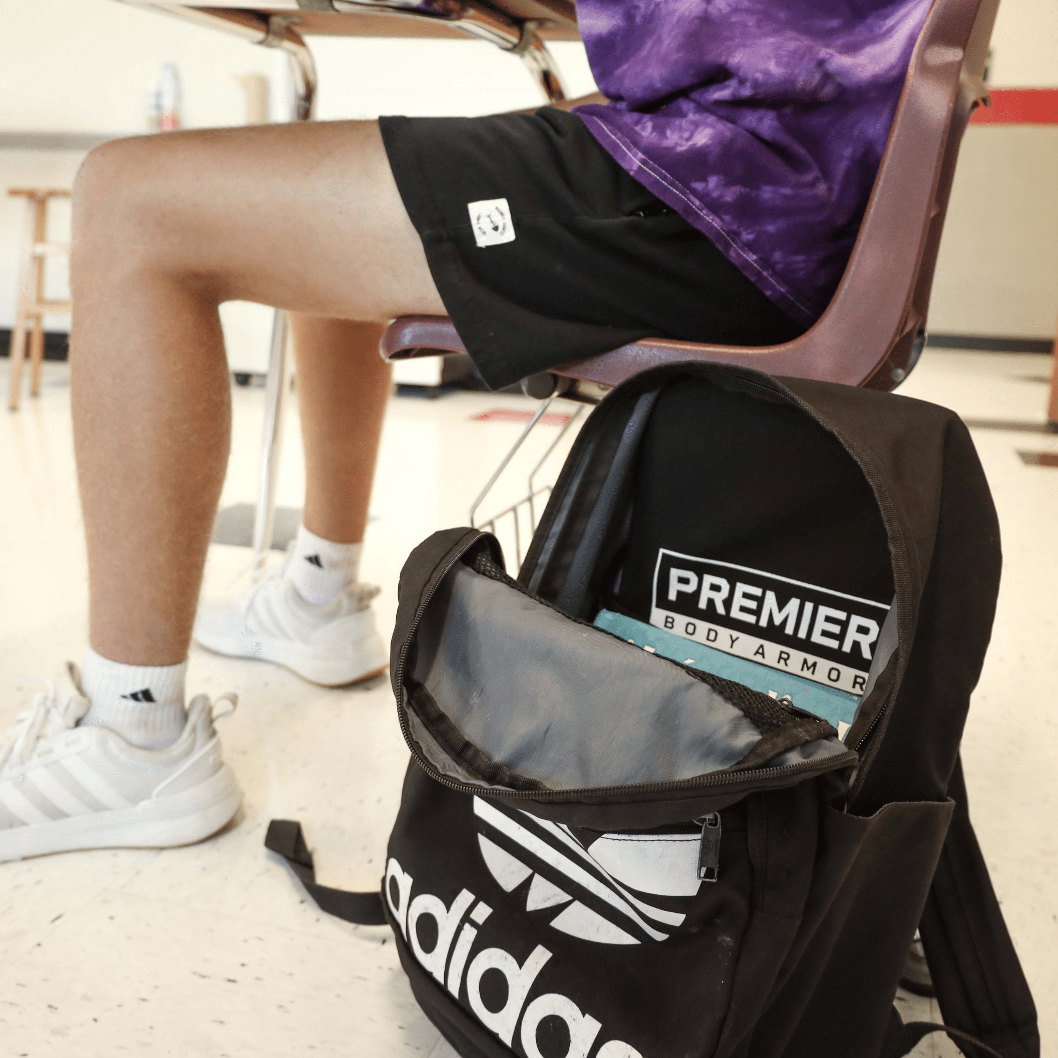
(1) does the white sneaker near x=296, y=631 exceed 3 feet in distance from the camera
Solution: Yep.
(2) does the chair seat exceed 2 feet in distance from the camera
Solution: Yep.
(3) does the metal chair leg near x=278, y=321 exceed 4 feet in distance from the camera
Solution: Yep.
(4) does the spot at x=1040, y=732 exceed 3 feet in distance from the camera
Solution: Yep.
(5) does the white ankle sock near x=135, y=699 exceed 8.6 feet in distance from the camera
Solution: Nope.
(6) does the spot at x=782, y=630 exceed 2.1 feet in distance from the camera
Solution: Yep.
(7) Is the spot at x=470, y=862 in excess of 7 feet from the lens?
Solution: Nope.
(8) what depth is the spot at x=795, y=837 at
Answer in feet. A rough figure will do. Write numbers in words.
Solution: Three feet.
